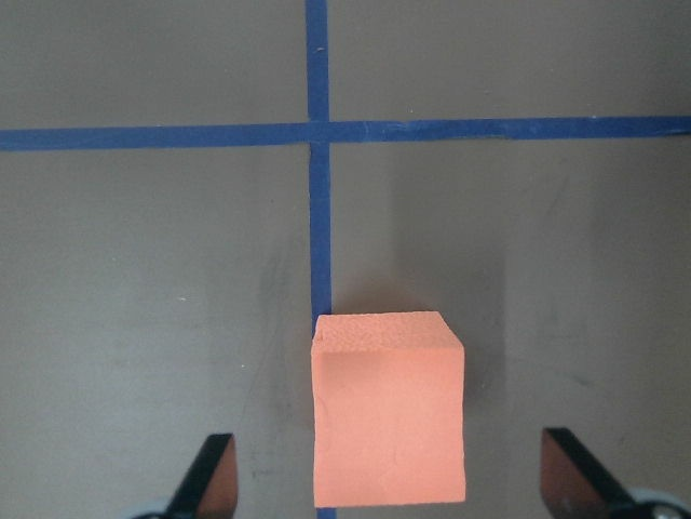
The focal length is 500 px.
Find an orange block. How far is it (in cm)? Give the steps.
Position in the image: (387, 370)
Edges: (314, 410), (461, 407)
Size in pixels = √((461 − 314)² + (410 − 407)²) = 147 px
Real size ≈ 5.7 cm
Distance from the camera = focal length × real size ÷ size in pixels = 500 × 5.7 ÷ 147 = 19.4 cm
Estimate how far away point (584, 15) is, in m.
0.23
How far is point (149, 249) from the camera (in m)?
0.24
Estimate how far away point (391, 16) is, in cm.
23.0
